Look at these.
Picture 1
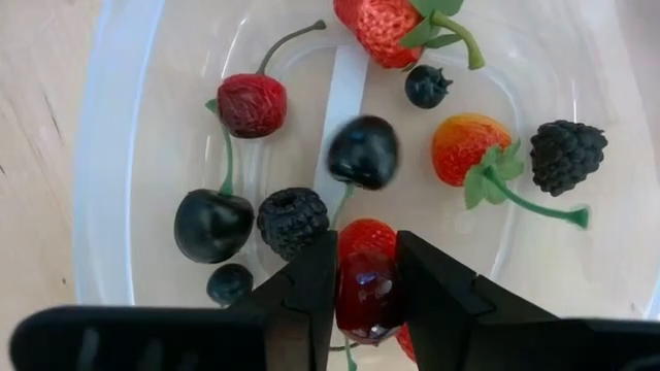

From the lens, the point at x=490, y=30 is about 126 mm away.
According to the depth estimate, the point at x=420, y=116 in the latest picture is 125 mm from the camera.
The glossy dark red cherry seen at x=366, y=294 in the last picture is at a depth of 81 mm.
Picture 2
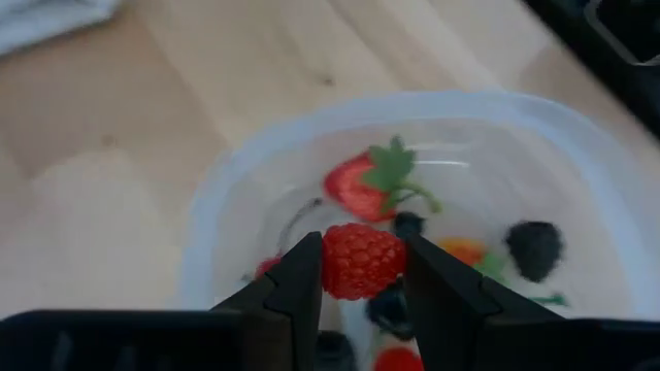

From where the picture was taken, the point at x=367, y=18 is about 187 mm away.
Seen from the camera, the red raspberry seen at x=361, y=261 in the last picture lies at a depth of 95 mm.
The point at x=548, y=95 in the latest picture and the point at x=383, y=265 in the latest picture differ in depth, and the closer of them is the point at x=383, y=265 in the latest picture.
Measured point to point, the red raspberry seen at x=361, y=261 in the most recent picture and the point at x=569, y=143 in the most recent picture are 141 mm apart.
